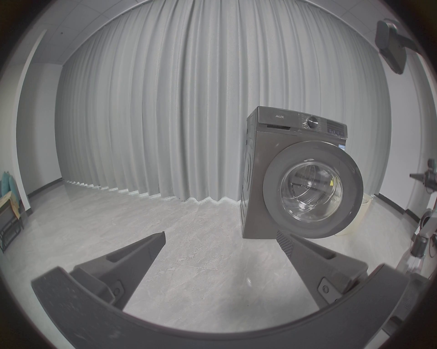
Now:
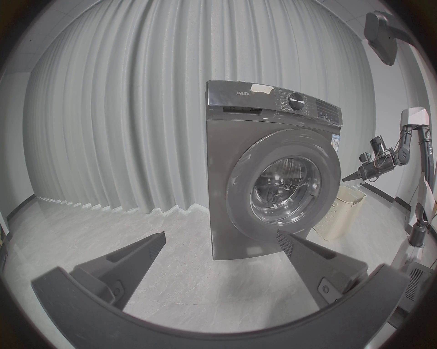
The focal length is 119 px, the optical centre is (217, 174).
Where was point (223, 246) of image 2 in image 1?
[254, 224]
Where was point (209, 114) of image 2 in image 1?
[257, 128]
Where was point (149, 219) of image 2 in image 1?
[186, 205]
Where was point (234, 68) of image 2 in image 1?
[266, 87]
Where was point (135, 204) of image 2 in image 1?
[172, 192]
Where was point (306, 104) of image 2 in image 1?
[319, 124]
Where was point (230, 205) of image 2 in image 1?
[266, 188]
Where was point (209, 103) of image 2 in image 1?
[259, 121]
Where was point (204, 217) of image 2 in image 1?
[233, 207]
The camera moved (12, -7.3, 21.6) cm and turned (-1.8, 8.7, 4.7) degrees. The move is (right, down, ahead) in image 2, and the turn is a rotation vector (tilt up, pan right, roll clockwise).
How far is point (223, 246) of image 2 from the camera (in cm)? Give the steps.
Match in image 1: (254, 224)
Lens distortion: too large to triangulate
Estimated depth ≈ 53.2 cm
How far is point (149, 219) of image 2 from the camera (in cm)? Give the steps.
Match in image 1: (186, 205)
Lens distortion: too large to triangulate
Estimated depth ≈ 91.3 cm
